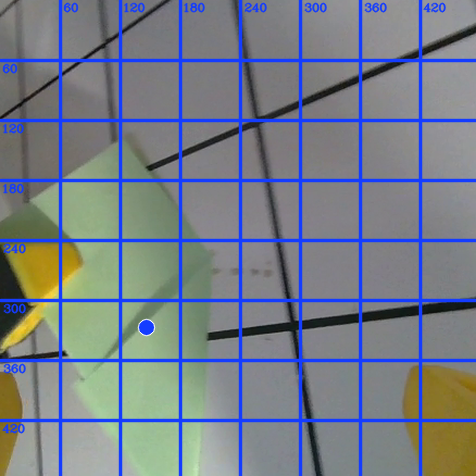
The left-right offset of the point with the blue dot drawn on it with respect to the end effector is 0.031 metres to the left.
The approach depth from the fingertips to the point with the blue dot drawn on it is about 0.117 metres.
